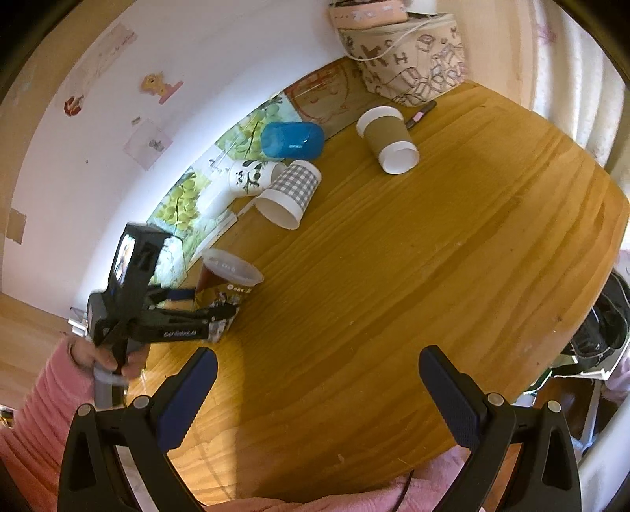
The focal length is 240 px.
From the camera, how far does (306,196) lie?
31.4 centimetres

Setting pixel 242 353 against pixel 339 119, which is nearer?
pixel 242 353

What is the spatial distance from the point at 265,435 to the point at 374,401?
0.498ft

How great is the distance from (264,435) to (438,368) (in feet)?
0.890

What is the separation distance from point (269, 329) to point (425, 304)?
7.67 inches

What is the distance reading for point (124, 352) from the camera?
0.172 metres

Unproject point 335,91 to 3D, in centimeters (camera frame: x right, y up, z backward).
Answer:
(3.3, 37.1, -38.0)

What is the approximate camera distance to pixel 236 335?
1.085 ft

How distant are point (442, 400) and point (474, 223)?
235mm

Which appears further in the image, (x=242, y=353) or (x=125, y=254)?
(x=242, y=353)

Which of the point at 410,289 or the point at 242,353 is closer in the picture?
the point at 410,289

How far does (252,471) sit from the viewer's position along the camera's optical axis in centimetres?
25.0

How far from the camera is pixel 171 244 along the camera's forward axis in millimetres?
469

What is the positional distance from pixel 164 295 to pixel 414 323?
1.000 feet

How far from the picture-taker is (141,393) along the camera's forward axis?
15.89 inches

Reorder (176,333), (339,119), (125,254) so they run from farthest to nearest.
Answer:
(339,119) → (176,333) → (125,254)

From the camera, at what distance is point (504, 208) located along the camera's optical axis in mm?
225

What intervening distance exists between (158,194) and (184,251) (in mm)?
137

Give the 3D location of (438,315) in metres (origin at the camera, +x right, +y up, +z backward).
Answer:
(0.124, -0.039, -0.229)

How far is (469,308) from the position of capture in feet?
0.710

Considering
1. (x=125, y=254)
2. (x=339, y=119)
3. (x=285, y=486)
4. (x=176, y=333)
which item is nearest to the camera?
(x=125, y=254)

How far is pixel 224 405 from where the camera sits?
0.994 ft

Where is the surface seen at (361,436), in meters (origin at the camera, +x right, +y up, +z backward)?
(0.046, -0.171, -0.219)
